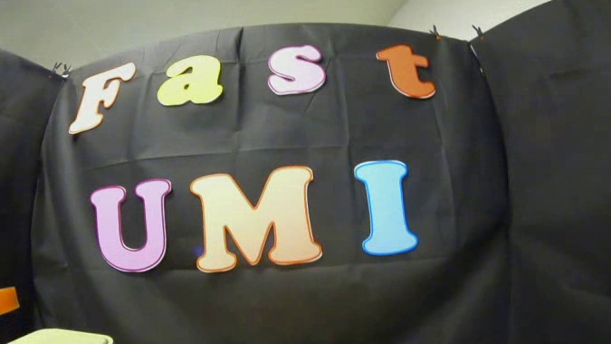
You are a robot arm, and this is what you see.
Work out how far the spot at (427, 71) is from the camera's viewpoint. Report lengths in cm. 110.6 centimeters.
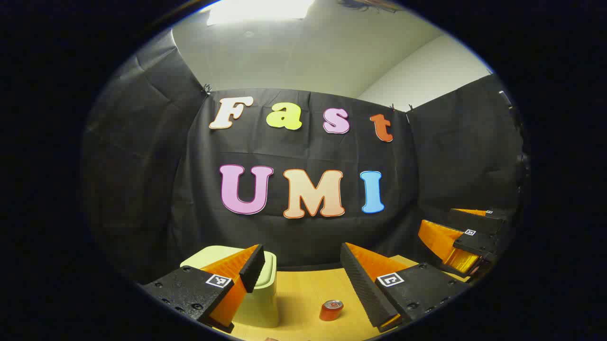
Work out how far the spot at (294, 101) is from the camera's viewpoint. Report lengths in cm. 94.7 centimeters.
